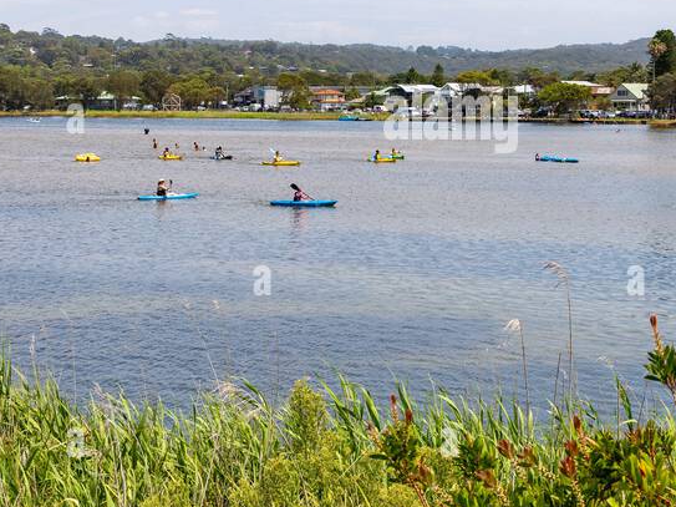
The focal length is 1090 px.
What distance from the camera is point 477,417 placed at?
13.8 meters

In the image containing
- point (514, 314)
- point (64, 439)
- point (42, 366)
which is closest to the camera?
point (64, 439)

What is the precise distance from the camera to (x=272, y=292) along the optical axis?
125ft

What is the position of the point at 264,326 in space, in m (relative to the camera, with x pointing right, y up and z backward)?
(-2.04, -2.07, -31.72)

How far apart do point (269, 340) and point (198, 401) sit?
7813 millimetres

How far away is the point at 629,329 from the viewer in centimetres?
3102

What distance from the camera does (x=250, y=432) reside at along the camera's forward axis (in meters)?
12.6

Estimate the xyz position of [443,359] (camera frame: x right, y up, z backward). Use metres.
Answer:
(2.65, -2.62, -27.23)

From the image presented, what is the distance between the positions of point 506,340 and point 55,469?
18.3 m

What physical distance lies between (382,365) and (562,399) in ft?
22.7

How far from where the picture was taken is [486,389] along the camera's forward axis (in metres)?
23.6

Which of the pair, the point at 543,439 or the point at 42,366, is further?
the point at 42,366

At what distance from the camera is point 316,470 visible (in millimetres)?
6807

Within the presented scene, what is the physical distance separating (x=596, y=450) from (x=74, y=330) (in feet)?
91.5

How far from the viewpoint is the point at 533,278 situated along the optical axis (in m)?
40.4

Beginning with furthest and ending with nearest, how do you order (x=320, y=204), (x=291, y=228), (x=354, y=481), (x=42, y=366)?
(x=320, y=204) > (x=291, y=228) > (x=42, y=366) > (x=354, y=481)

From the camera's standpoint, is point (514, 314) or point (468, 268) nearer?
point (514, 314)

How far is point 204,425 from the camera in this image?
1421 centimetres

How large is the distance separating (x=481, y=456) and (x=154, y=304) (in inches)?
1227

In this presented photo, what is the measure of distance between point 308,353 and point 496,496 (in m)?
24.0

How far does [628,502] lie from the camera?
4330 mm

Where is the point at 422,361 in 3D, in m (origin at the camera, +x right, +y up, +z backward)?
(2.11, -2.66, -27.05)

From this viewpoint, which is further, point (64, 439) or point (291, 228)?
point (291, 228)
